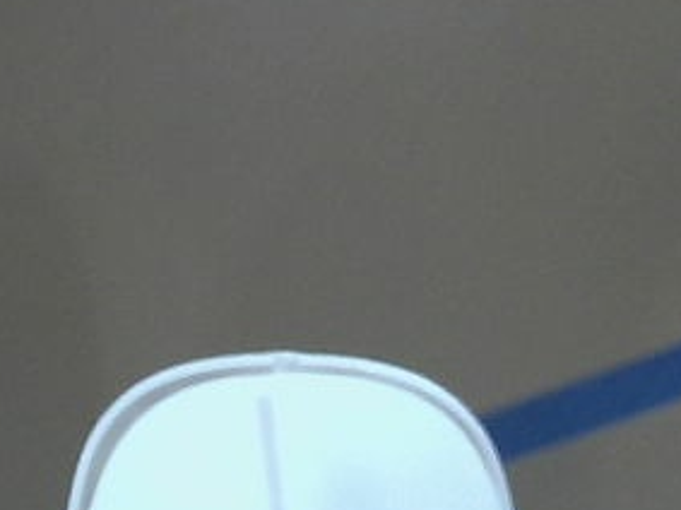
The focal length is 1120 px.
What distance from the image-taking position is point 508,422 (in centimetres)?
22.8

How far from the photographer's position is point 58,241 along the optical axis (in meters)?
0.21

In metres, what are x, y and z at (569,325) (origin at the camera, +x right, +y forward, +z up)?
(0.045, 0.233, -0.014)

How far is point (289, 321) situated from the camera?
8.60 inches

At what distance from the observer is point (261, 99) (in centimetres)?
21.8

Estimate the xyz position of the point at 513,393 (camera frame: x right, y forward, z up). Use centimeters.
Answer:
(3.4, 23.0, -2.8)

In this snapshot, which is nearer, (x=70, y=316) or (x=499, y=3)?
(x=70, y=316)

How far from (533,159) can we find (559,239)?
0.02 meters

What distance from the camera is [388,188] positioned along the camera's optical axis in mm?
224

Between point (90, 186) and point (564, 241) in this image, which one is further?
point (564, 241)

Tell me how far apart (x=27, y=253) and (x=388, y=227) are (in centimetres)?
7.1

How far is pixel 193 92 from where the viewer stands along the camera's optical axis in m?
0.21

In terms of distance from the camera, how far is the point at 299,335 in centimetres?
21.9

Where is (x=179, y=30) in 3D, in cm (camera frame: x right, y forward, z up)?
(-3.1, 21.4, 4.4)

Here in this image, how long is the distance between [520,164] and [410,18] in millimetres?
37

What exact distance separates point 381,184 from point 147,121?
0.157 ft

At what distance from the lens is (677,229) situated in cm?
23.9

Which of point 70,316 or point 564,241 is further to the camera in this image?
point 564,241

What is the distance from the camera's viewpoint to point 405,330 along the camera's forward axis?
0.736 feet

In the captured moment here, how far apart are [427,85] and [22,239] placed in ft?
0.28
